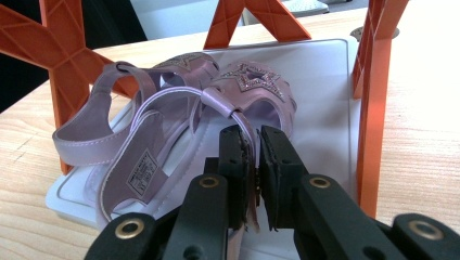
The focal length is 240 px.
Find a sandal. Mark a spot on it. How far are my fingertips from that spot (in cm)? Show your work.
Where the fingertips would meet: at (248, 143), depth ~ 11.2 cm
Sandal: at (247, 94), depth ~ 13.2 cm
Forward = object depth - fingertip depth = 13.2 - 11.2 = 2.0 cm
Right of the fingertips ~ 0.1 cm
Down from the fingertips ~ -2.6 cm
Distance = sqrt(forward**2 + right**2 + down**2) = sqrt(2.0**2 + 0.1**2 + (-2.6)**2) = 3.3 cm
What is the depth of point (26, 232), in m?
0.187
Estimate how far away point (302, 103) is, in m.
0.202
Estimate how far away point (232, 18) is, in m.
0.291
